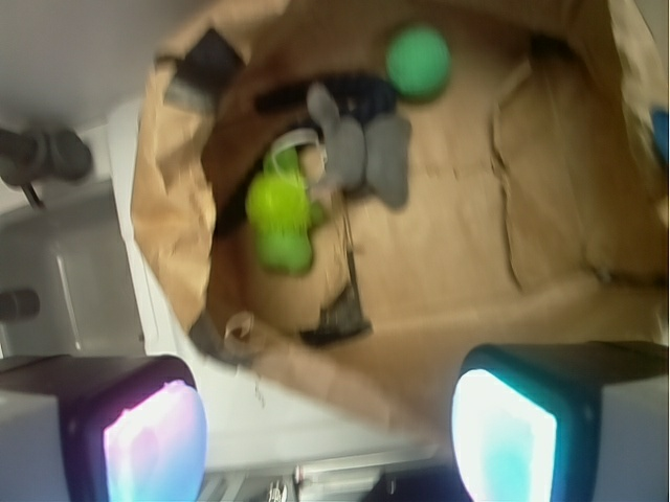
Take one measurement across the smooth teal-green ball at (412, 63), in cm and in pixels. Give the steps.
True span ≈ 4.1 cm
Endpoints: (386, 63), (450, 63)
Span in the image = 450 - 386 = 64 px
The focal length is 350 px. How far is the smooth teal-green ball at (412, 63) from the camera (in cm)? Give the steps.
Depth = focal length × true span / span in the image = 350 × 4.1 / 64 = 22.4 cm
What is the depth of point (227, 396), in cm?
24.2
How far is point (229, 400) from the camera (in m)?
0.242
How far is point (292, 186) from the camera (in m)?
0.201
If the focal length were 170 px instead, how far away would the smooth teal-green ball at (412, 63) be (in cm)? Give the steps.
Depth = focal length × true span / span in the image = 170 × 4.1 / 64 = 10.9 cm
